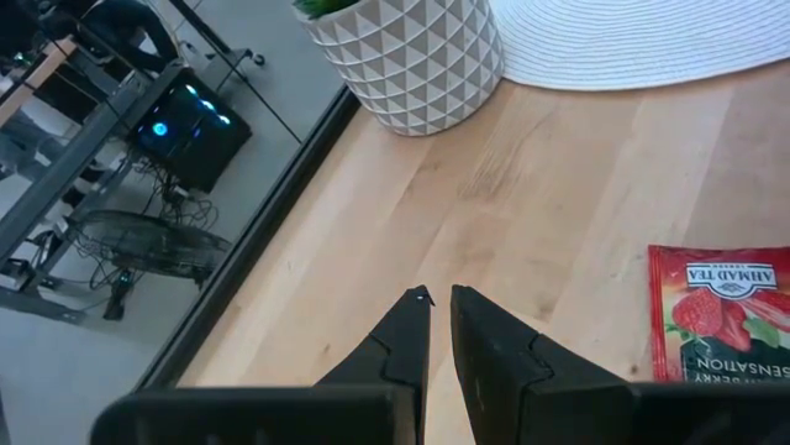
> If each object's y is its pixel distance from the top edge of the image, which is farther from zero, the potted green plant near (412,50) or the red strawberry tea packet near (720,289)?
the red strawberry tea packet
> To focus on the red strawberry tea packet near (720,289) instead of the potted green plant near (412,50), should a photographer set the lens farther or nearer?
nearer
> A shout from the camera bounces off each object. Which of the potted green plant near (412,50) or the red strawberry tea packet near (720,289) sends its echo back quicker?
the red strawberry tea packet
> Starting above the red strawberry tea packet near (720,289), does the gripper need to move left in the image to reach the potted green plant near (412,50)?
yes
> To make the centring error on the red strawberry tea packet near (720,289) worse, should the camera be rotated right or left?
left
